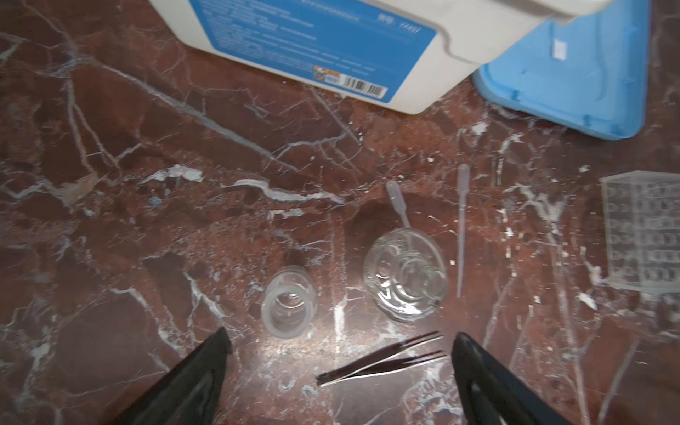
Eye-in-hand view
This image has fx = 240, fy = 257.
Suppose the jar at column 289, row 301 got nudged directly toward the flask at column 404, row 273. Would it move to the right or left in the image?
Right
To slide the jar at column 289, row 301 toward the flask at column 404, row 273, which way should I push it, left or right, from the camera's view?
Right
